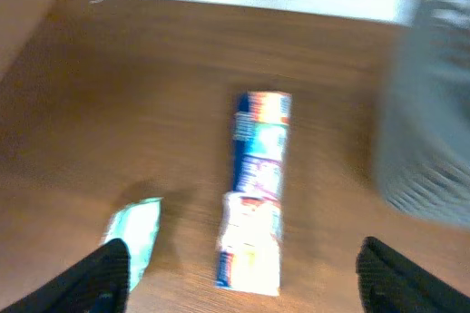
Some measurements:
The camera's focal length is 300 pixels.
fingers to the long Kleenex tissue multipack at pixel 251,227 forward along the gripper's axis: 0.207 metres
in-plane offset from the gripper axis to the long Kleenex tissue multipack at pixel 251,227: 0.004 metres left; 0.167 metres down
